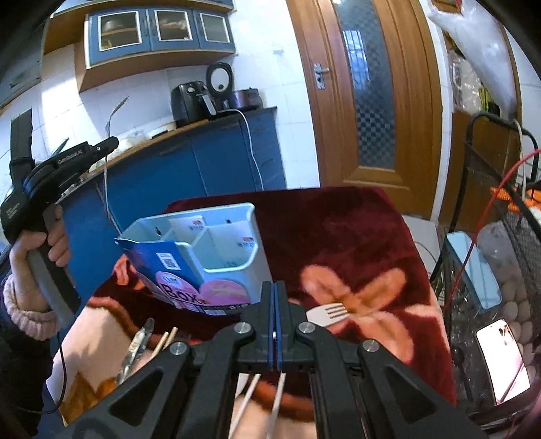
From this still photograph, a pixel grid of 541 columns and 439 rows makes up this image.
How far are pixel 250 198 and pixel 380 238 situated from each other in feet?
1.020

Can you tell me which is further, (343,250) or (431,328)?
(343,250)

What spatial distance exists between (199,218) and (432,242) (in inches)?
52.88

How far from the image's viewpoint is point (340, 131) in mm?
1168

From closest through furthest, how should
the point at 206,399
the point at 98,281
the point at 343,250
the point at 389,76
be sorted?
the point at 206,399 < the point at 343,250 < the point at 98,281 < the point at 389,76

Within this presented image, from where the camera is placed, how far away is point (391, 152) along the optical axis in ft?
3.542

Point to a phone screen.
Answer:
(503, 361)

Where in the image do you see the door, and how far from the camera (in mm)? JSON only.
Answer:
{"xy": [366, 98], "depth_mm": 953}

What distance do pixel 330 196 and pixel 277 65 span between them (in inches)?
49.78

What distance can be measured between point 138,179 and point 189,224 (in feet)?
2.021

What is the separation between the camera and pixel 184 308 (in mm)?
248

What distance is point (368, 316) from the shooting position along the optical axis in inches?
7.83

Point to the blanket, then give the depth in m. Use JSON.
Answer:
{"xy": [355, 236], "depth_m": 0.302}

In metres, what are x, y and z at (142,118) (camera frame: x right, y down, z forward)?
(-0.814, -0.740, 0.975)

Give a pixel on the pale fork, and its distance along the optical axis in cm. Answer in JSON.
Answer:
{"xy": [326, 312], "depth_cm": 20.5}

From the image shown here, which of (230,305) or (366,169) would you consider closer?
(230,305)

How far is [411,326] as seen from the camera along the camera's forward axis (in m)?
0.166

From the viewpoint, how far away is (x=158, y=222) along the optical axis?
26.0 centimetres

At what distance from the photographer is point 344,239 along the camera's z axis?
11.90 inches

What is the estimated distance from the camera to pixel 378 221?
0.317 metres

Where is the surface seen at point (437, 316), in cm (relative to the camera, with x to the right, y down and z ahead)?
(18.9, 9.4, 16.6)
